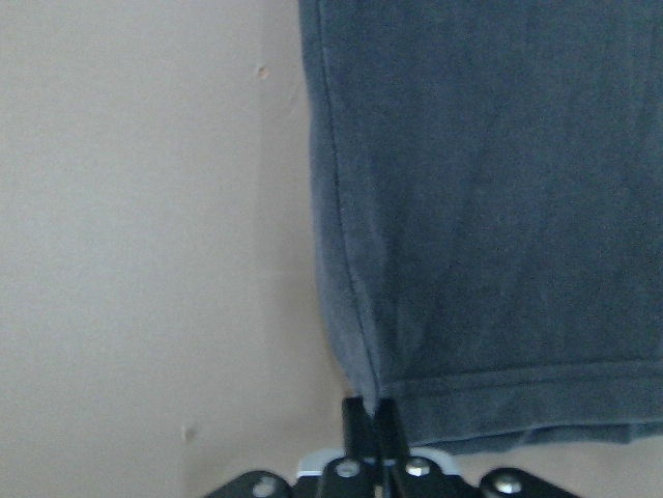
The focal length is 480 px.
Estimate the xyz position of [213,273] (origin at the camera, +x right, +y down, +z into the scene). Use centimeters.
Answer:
(-3.9, 0.7, 15.9)

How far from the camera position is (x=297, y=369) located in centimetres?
16.2

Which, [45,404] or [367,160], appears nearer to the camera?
[45,404]

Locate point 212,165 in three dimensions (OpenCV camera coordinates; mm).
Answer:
(-40, -29, 162)

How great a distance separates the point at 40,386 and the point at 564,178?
0.200 metres

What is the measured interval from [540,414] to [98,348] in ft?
0.511

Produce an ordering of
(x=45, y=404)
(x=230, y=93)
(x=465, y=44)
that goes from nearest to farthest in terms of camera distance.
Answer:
(x=45, y=404)
(x=230, y=93)
(x=465, y=44)

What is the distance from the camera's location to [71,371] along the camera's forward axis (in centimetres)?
14.7

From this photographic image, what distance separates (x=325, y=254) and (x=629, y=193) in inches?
5.16

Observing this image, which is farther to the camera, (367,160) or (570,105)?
(570,105)

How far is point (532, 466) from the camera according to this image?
0.186 meters

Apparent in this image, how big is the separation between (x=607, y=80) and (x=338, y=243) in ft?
0.446

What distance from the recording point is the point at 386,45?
0.582 ft

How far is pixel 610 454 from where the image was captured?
0.634 feet

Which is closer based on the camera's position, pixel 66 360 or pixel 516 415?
pixel 66 360

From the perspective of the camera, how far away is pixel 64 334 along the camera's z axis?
14.7 centimetres

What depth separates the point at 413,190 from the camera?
178 mm

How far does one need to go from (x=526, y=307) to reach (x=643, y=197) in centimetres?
7.1

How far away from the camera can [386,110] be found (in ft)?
0.580

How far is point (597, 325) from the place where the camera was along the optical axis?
0.627 ft

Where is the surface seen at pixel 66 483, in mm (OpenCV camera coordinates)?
(-80, 70, 145)

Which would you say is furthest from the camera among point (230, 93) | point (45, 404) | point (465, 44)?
point (465, 44)
